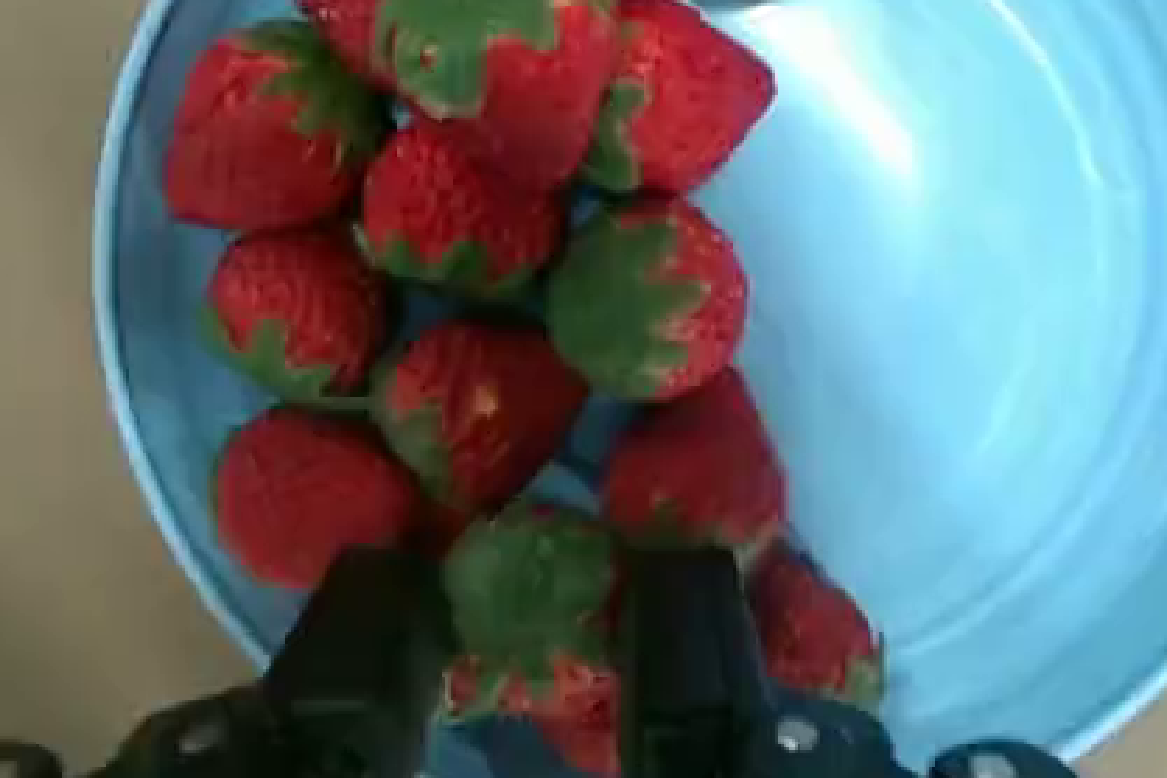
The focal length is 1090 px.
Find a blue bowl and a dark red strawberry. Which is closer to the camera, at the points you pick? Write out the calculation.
Blue bowl: pixel (1036, 208), depth ~ 18.7 cm
Dark red strawberry: pixel (689, 90), depth ~ 15.7 cm
Compare the depths: 15.7 < 18.7
Closer to the camera: dark red strawberry
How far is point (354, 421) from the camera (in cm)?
17.8
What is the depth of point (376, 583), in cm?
13.2
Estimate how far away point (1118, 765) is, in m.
0.21
